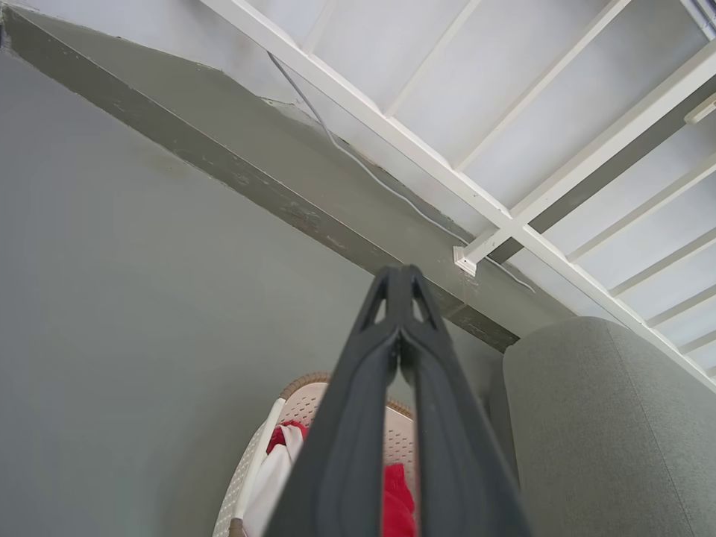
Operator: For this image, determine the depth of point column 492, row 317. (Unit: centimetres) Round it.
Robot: 88 centimetres.
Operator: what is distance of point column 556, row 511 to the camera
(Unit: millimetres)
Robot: 494 millimetres.
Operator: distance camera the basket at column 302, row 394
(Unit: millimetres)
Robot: 441 millimetres.
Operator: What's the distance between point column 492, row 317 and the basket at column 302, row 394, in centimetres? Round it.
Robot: 59 centimetres.
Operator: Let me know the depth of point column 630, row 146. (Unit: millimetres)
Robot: 853 millimetres.
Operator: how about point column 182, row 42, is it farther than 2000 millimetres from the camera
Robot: No.
